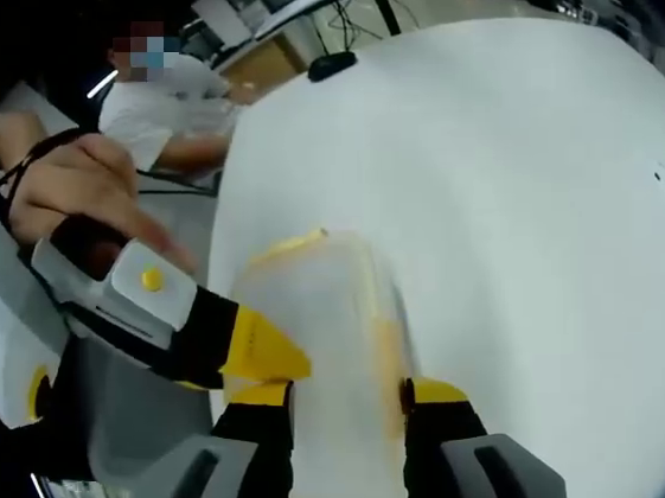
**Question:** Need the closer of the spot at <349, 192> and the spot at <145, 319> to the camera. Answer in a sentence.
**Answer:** Of the spot at <349, 192> and the spot at <145, 319>, nearest the camera position is the spot at <145, 319>.

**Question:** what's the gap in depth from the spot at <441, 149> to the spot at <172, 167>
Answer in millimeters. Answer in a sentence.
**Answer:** The depth gap between the spot at <441, 149> and the farther spot at <172, 167> is 363 mm.

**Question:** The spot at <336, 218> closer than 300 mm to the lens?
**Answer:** Yes

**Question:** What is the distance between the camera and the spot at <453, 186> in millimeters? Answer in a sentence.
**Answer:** The image puts the spot at <453, 186> at a depth of 201 mm.

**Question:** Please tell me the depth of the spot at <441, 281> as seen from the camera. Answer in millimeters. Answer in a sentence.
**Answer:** The z-distance from the camera to the spot at <441, 281> is 176 mm.

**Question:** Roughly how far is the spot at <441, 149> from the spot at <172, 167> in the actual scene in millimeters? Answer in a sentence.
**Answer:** The spot at <441, 149> and the spot at <172, 167> are 684 mm apart.

